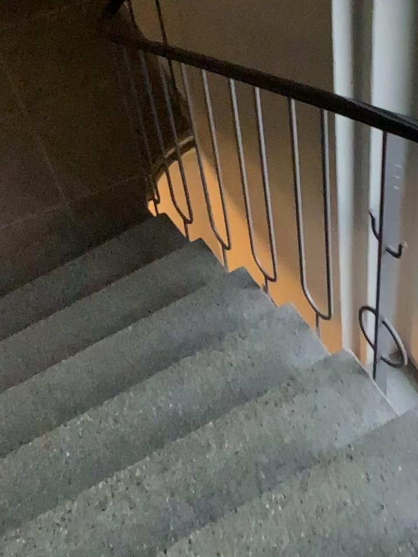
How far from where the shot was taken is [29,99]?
4.70m

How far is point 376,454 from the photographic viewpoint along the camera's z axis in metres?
2.17

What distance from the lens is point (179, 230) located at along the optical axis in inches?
150

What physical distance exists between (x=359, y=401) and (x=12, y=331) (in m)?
1.50

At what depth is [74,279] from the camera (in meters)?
3.68

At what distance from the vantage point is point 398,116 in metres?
2.17

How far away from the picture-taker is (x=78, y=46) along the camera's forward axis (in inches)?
193

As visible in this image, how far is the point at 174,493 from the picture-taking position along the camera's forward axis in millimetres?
2338

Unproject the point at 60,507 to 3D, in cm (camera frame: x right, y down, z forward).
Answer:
(-37, 58, 244)

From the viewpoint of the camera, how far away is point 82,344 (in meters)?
3.19

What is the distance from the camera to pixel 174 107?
3637 mm

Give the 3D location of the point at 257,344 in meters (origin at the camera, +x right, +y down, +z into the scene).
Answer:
(0.15, 0.20, 2.83)

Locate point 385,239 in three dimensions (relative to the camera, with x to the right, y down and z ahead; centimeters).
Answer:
(55, -12, 292)
